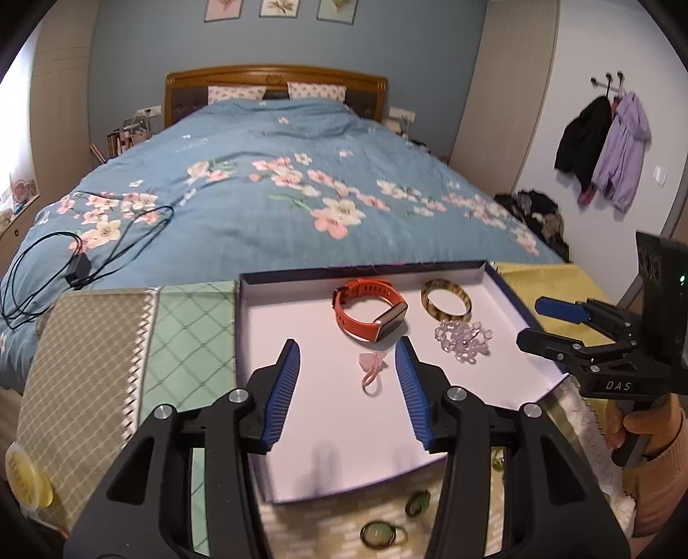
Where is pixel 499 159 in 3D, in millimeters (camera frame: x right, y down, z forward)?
(1256, -970, 1761)

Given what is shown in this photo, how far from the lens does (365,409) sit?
0.177 meters

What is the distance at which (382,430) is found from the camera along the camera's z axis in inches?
6.52

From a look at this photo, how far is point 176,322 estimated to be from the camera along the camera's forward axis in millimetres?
200

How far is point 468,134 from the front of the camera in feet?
6.755

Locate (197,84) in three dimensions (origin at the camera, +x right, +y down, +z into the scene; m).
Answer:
(-1.134, -1.459, 1.354)

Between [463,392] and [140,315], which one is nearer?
[463,392]

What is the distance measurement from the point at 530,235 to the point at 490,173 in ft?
4.951

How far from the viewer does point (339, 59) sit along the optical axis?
1.580 meters

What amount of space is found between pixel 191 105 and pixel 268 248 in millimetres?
1936

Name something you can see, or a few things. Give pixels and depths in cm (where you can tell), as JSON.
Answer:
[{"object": "tortoiseshell bangle", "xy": [446, 300]}, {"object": "shallow white tray", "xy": [327, 430], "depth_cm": 16.0}, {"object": "clear bead bracelet", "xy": [462, 338]}, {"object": "small pink ring", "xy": [372, 366]}, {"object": "orange watch", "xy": [366, 312], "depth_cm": 25.1}, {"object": "black cable", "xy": [78, 258]}]

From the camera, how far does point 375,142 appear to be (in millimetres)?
1275

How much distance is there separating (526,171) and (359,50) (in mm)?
1620

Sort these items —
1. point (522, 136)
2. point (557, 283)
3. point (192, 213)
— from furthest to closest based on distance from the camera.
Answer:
point (522, 136) > point (192, 213) > point (557, 283)

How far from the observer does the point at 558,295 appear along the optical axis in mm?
341

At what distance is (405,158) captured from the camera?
110.1 cm

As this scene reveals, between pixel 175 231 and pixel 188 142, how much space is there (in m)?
0.720

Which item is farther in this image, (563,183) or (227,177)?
(563,183)
